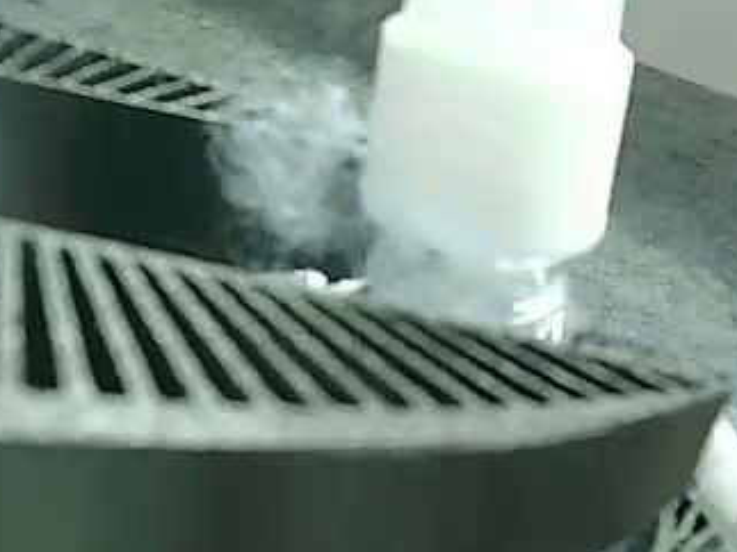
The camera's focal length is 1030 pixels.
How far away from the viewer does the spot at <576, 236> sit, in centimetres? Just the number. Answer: 9.6
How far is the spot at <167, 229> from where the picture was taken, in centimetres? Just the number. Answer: 10.7
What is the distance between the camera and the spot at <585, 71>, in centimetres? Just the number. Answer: 8.7
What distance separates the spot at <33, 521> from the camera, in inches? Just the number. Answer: 1.9
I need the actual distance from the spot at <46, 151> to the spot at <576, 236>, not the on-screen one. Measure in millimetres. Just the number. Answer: 51
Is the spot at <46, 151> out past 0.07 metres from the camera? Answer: yes
